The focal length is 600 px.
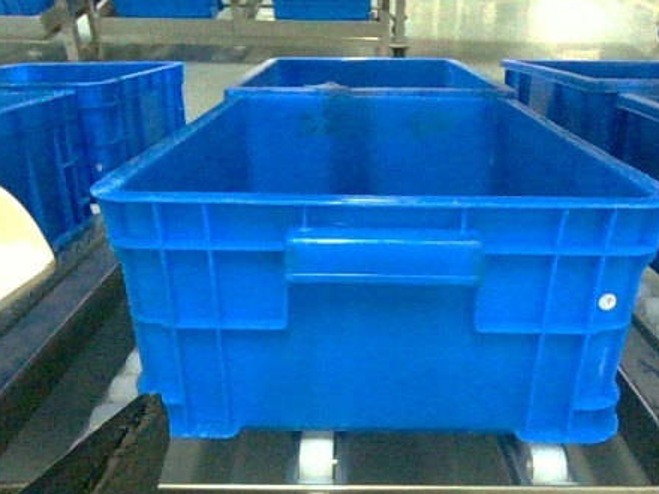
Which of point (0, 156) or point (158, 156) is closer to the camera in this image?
point (158, 156)

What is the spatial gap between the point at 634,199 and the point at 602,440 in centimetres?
17.2

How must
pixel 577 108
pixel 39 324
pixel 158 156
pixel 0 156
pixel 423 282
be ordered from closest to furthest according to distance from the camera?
pixel 423 282
pixel 158 156
pixel 39 324
pixel 0 156
pixel 577 108

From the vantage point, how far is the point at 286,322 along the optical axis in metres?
0.340

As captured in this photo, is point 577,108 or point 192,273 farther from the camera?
point 577,108

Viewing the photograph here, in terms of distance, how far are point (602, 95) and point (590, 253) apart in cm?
50.5

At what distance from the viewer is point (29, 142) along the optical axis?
65.1 centimetres

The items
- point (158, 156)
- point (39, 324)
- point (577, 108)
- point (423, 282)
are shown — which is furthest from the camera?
point (577, 108)

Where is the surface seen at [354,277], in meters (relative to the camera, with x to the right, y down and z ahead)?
(0.013, 0.016, 0.315)

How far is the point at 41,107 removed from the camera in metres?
0.676

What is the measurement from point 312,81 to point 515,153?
513 millimetres

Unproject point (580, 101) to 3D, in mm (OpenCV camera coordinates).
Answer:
(333, -194, 794)

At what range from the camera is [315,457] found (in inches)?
14.56

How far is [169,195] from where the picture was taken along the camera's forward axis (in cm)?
32.6

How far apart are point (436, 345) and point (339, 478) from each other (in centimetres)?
10.0

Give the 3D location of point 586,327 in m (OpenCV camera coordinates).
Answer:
(0.148, 0.046, 0.338)

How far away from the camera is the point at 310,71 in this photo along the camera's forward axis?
1057 millimetres

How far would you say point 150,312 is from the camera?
351 mm

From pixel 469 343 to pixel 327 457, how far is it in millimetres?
115

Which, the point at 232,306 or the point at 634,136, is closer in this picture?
the point at 232,306

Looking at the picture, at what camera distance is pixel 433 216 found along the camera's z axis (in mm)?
319

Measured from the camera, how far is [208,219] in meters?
0.323

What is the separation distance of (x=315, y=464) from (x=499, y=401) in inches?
4.76
